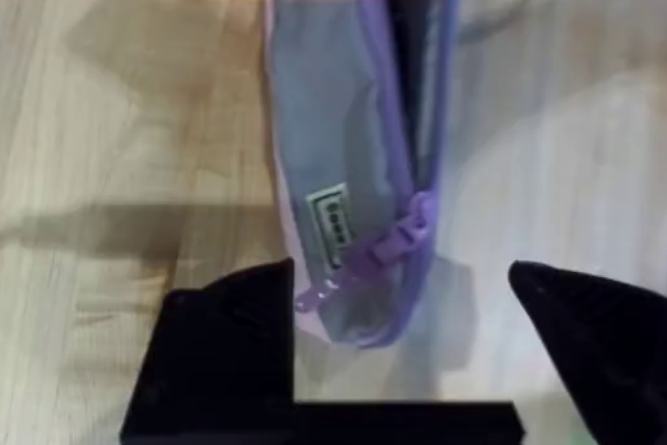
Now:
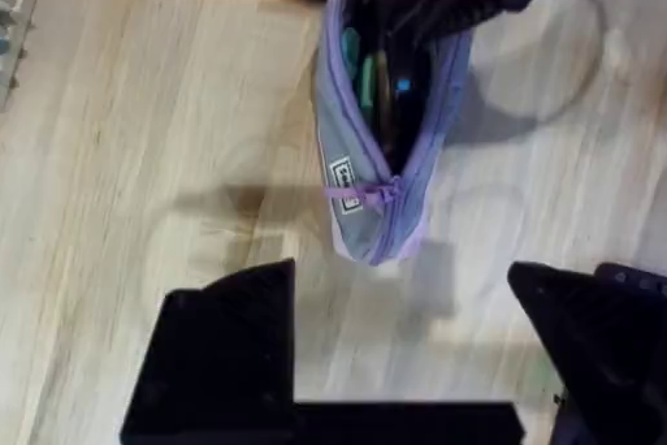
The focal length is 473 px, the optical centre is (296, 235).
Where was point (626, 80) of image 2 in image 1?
[632, 59]
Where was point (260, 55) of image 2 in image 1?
[157, 35]
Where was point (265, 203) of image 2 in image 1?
[184, 262]
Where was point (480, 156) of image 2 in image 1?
[478, 171]
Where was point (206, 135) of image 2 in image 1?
[76, 162]
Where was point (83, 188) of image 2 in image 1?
out of view
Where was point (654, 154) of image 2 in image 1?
out of view
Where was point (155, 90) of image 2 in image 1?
out of view
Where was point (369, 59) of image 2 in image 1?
moved
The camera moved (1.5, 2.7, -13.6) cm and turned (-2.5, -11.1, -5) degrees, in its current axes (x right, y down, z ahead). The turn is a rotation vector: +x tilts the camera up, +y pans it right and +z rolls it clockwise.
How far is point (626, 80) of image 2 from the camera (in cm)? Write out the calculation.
Same point in image 1: (632, 59)
Lens distortion: small
Without the rotation = (632, 59) rotated by (2.5, 11.1, 5) degrees = (822, 40)
Parallax in x = 822 - 626 = 196 px
Pixels from centre = 822 - 296 = 526 px
Depth = (focal length · move right - pixels from centre · move ahead) / parallax = (473 · 1.5 - 526 · (-13.6)) / 196 = (709.5 - (-7153.6)) / 196 = 7863.1 / 196 = 40.1 cm
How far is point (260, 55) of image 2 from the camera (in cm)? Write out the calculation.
Same point in image 1: (157, 35)
Lens distortion: small
Without the rotation = (157, 35) rotated by (2.5, 11.1, 5) degrees = (269, 10)
Parallax in y = 10 - 55 = -45 px
Pixels from centre = 10 - 235 = -225 px
Depth = (focal length · move down - pixels from centre · move ahead) / parallax = (473 · 2.7 - (-225) · (-13.6)) / (-45) = (1277.1 - 3060) / (-45) = -1782.9 / (-45) = 39.6 cm
